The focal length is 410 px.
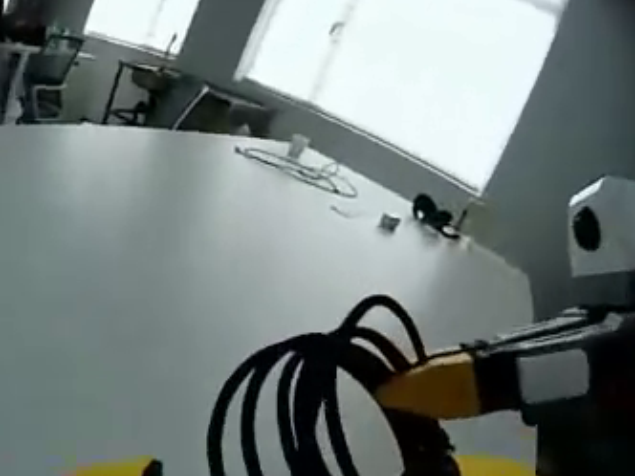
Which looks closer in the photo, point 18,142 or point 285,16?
point 18,142

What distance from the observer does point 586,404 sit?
5.12 inches

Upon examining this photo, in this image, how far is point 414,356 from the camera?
544mm

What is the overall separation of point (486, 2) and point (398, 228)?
162.9cm

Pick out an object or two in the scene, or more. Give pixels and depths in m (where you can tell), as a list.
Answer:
- black cable (318,446)
- white table (62,268): 0.394 m

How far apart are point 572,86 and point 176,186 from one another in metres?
1.940

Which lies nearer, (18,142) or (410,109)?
(18,142)

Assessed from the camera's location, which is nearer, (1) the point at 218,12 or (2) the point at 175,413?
(2) the point at 175,413

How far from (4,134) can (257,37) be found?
2196mm

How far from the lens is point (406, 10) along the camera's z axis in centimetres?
208.0

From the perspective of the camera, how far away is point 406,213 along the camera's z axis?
4.796 feet

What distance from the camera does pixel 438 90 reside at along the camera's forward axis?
6.819ft

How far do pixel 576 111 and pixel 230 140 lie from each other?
1.668 metres

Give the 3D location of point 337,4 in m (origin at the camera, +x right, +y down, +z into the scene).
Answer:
(0.140, -1.494, 2.268)

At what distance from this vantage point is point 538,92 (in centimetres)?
176.4

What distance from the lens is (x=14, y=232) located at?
40.8 centimetres

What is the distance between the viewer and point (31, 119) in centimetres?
197.6

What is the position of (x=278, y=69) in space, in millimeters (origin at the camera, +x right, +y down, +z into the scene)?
(-249, -1129, 2528)
